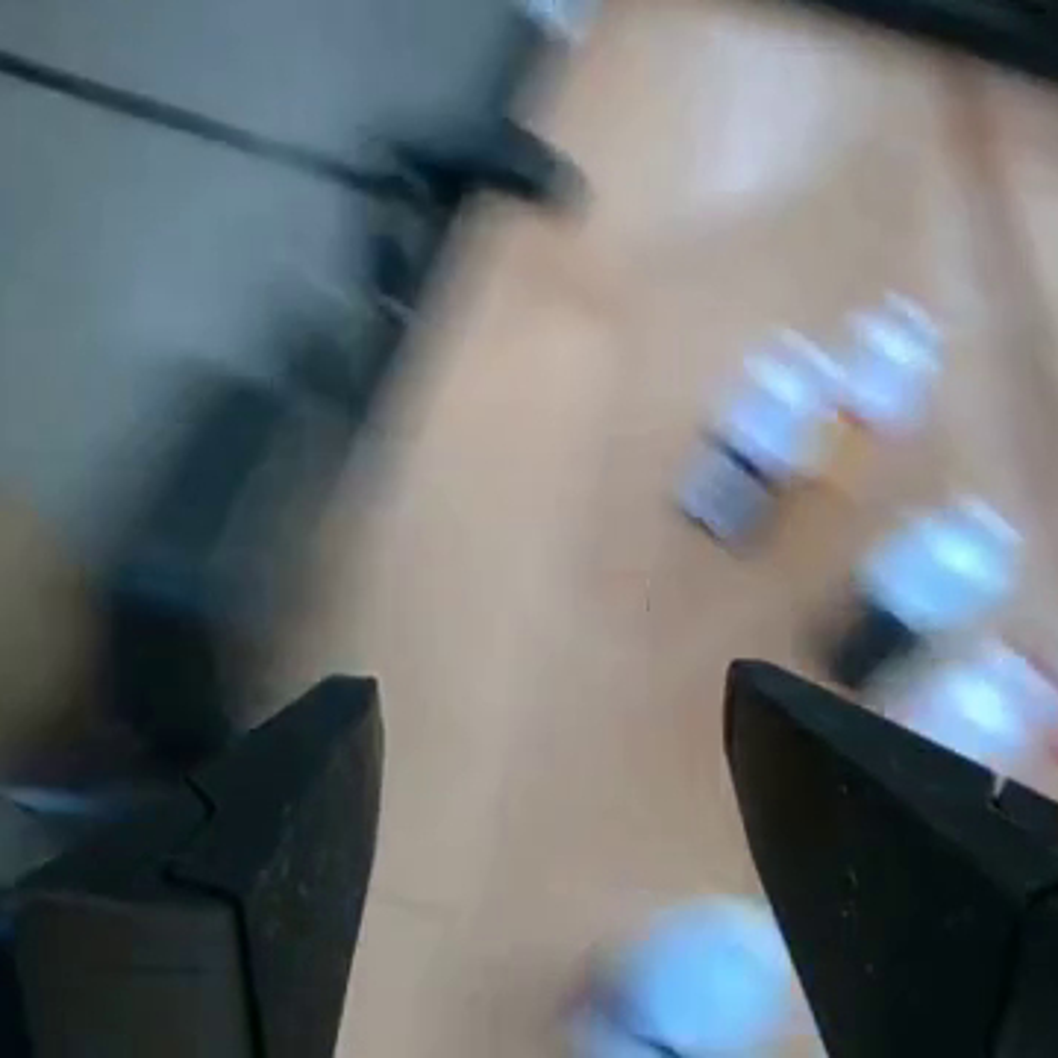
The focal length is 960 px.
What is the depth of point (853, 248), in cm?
31.0
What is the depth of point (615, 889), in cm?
15.9
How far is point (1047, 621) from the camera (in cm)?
21.9
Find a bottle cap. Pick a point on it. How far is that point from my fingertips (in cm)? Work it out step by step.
Where the fingertips would meet: pixel (558, 695), depth: about 10.9 cm
Bottle cap: pixel (941, 571), depth: about 16.9 cm
Ahead = object depth - fingertip depth = 16.9 - 10.9 = 6.0 cm
Right of the fingertips: about 7.4 cm
Down from the fingertips: about -1.2 cm
Distance = sqrt(ahead^2 + right^2 + down^2) = sqrt(6.0^2 + 7.4^2 + (-1.2)^2) = 9.6 cm
